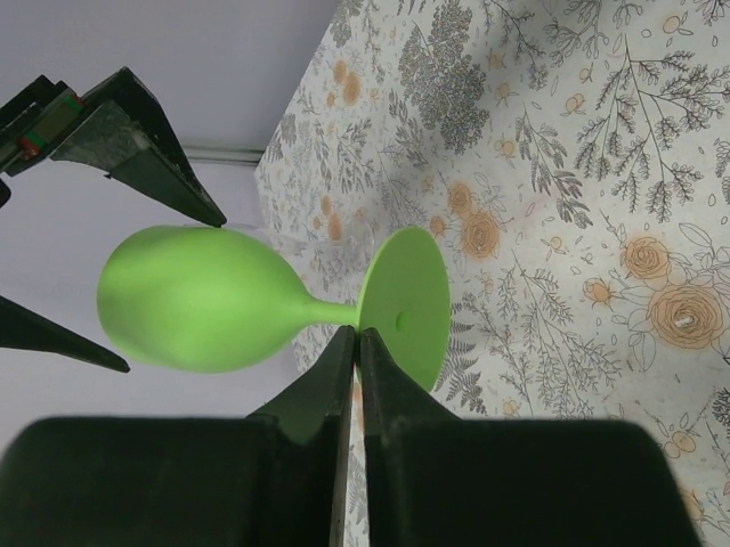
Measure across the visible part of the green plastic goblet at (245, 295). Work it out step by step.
Real size: about 17.1 cm
Edge pixels: (99, 285), (448, 310)
Size in the image = sqrt((448 - 99)^2 + (310 - 285)^2) = 350 px
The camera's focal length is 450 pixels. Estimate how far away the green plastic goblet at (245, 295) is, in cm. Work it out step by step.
Depth = focal length * real size / size in the image = 450 * 17.1 / 350 = 22.0 cm
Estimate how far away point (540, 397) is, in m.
0.356
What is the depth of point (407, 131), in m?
0.471
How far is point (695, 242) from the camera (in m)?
0.257
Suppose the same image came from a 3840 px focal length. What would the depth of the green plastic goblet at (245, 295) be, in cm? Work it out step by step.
Depth = focal length * real size / size in the image = 3840 * 17.1 / 350 = 187.6 cm
